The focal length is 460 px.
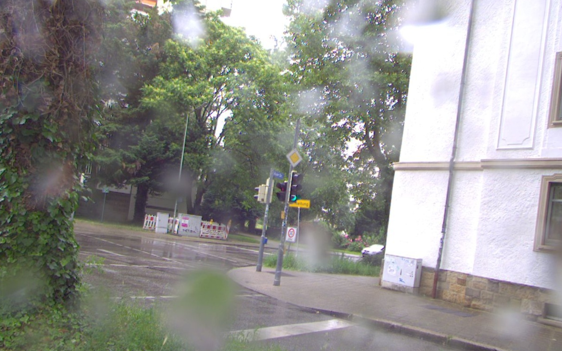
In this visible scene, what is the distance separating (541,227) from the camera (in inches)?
444

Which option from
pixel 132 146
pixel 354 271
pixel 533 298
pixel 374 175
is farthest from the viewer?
pixel 132 146

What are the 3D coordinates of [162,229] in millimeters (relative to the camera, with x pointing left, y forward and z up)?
(8202, 31870, -3582)

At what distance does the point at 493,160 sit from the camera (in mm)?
12397

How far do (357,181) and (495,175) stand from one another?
32.3 feet

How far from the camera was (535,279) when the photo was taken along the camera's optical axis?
1117cm

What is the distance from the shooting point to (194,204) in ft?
159

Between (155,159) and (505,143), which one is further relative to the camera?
(155,159)

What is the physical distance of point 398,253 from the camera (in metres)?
14.4

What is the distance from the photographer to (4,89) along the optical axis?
103 feet

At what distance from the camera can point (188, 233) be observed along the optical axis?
3303 centimetres

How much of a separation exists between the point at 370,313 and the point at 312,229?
4505cm

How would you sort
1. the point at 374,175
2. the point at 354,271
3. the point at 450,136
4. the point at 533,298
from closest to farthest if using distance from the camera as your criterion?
the point at 533,298 → the point at 450,136 → the point at 354,271 → the point at 374,175

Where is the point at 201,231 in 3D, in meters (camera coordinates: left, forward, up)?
(6.17, 35.72, -4.19)

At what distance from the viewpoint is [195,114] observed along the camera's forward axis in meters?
39.4

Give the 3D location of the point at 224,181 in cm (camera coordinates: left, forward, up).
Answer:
(425, 3521, -51)

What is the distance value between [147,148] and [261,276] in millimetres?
20086

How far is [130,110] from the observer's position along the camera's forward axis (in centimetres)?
3592

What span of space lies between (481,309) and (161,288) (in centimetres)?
817

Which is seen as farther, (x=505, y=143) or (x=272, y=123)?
(x=272, y=123)

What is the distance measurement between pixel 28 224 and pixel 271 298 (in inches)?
282

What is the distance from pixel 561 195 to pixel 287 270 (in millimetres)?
9620

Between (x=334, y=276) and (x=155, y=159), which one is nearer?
(x=334, y=276)
